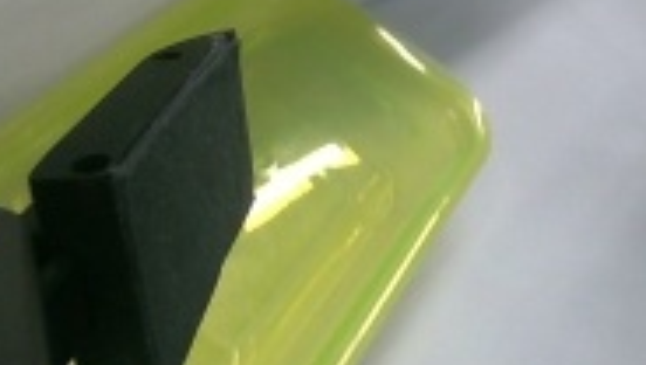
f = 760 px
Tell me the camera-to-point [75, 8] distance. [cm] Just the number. 28.0
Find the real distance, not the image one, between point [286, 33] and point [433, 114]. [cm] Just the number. 6.0
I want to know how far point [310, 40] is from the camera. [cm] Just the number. 27.3
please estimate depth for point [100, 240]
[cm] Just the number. 7.6
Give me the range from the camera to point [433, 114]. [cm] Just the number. 26.7
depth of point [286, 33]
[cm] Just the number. 27.2
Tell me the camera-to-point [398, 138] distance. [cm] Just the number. 27.7
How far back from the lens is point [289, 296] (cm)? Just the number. 26.4
